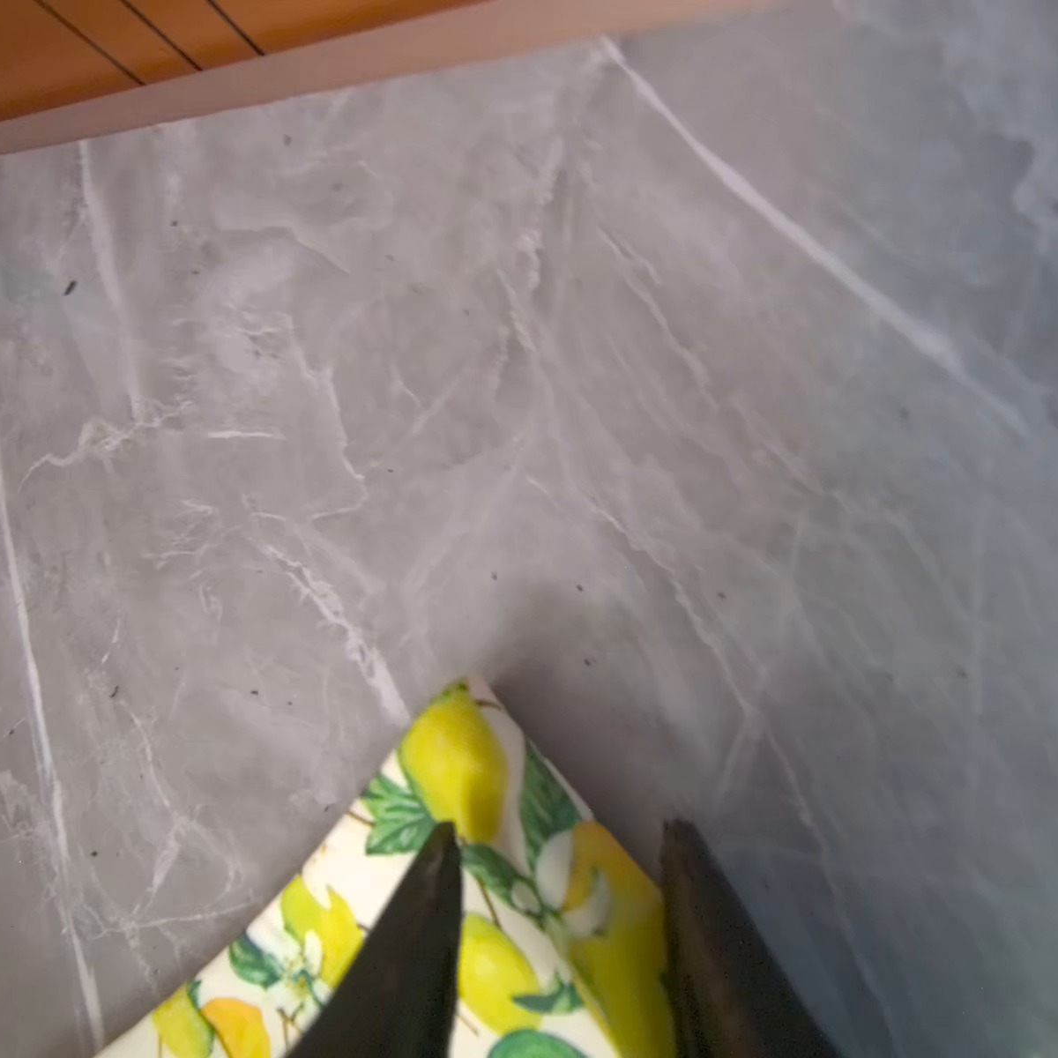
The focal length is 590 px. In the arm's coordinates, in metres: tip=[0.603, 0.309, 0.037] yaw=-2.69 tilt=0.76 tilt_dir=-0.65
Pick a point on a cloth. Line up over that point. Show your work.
Cloth: pixel (561, 938)
Going straight down, the gripper lands at: (567, 855)
Gap right in the image ≈ 0.002 m
Gap up in the image ≈ -0.009 m
Image right, in the arm's axes = (cos(yaw), sin(yaw)) = (cos(-2.69), sin(-2.69)) = (-0.900, -0.436)
Image up, in the arm's axes = (-sin(yaw), cos(yaw)) = (0.436, -0.900)
Move = gap right × image right + gap up × image up = 0.002 × (-0.900, -0.436) + (-0.009) × (0.436, -0.900) = (-0.006, 0.007) m
Goal = tip + move = (0.603, 0.309) + (-0.006, 0.007) = (0.597, 0.316) m
Distance to move = √((-0.006)² + 0.007²) = 0.009 m
Lined up already (within 0.02 m)? 0.009 < 0.02, so yes
